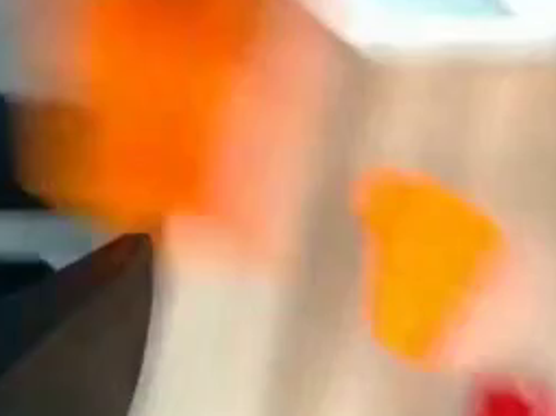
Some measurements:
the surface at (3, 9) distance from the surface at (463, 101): 160.0 cm
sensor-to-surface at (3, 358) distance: 7.1 cm
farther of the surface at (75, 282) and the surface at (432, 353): the surface at (432, 353)
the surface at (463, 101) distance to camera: 31.1 cm
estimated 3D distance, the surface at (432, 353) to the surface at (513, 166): 8.5 cm
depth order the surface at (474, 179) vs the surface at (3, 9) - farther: the surface at (3, 9)
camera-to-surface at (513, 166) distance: 29.5 cm
